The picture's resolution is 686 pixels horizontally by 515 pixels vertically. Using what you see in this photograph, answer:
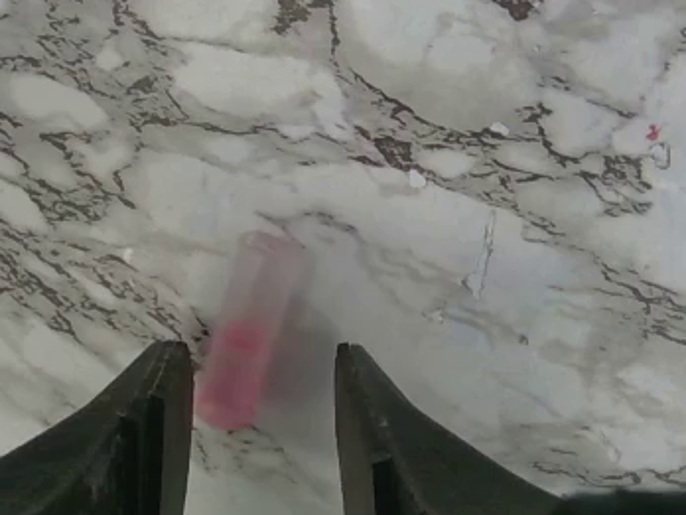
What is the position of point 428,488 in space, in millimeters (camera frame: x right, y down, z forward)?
(9, 24, 79)

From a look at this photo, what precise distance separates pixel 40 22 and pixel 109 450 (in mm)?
94

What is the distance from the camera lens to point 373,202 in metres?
0.15

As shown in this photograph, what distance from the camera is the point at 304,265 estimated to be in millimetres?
155

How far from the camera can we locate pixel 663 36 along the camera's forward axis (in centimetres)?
13.9

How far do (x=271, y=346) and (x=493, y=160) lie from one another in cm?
5.8

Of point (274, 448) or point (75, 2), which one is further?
point (274, 448)

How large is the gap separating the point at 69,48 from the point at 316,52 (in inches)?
1.91

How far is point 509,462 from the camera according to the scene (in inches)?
6.42

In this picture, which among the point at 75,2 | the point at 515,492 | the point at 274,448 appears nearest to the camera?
the point at 515,492

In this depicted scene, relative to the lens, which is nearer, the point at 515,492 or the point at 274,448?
the point at 515,492

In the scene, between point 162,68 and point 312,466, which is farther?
point 312,466

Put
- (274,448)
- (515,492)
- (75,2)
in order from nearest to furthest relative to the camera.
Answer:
(515,492), (75,2), (274,448)

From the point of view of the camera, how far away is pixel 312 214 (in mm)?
152

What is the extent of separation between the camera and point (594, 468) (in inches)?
6.38

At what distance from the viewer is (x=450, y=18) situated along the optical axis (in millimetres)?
141

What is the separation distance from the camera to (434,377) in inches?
6.28

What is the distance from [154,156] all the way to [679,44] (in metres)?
0.10

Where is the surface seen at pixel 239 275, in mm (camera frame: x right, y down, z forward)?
(-21, 4, 157)

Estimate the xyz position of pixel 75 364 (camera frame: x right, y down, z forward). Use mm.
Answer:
(-59, 23, 166)

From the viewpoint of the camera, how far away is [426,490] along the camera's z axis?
0.08 m

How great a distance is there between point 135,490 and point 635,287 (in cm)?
10.1
